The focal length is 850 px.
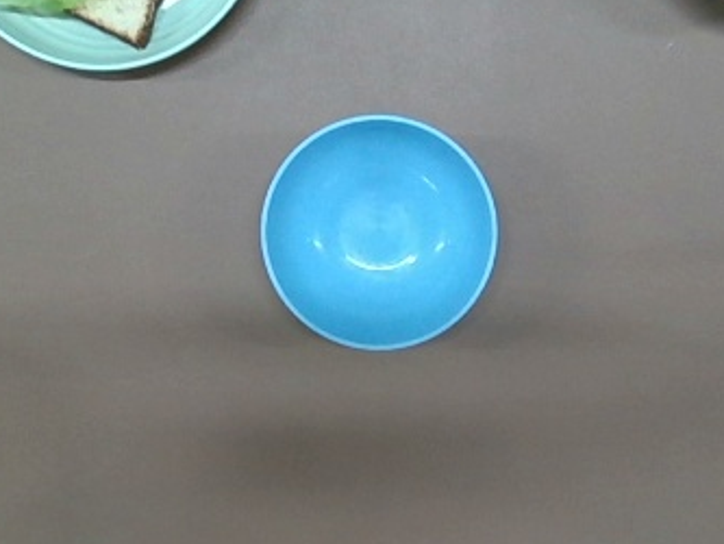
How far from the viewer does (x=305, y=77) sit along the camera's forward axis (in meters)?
0.531

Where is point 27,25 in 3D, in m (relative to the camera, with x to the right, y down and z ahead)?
(-0.204, -0.150, 0.515)

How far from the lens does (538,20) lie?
0.523 meters

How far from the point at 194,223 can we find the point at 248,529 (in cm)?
21.2

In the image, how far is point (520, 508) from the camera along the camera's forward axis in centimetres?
56.6

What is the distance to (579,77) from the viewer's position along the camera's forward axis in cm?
52.7

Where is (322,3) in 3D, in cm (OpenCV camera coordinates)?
(-2.4, -16.5, 52.4)

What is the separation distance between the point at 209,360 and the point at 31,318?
121mm

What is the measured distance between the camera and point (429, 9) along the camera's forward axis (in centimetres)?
52.3

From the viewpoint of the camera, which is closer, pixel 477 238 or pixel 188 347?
pixel 477 238

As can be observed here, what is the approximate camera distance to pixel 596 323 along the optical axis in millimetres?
548

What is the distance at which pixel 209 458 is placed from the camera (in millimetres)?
566

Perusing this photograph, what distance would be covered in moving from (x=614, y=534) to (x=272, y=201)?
0.322 m

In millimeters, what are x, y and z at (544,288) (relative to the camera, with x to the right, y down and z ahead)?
(118, 11, 545)

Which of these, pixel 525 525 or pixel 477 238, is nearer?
pixel 477 238

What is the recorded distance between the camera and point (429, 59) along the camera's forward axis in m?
0.527

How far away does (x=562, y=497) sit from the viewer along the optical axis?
565 millimetres

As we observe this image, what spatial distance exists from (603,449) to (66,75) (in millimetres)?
425

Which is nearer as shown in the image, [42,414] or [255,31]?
[255,31]

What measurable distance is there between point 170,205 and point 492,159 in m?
0.207

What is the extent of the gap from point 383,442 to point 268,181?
188mm
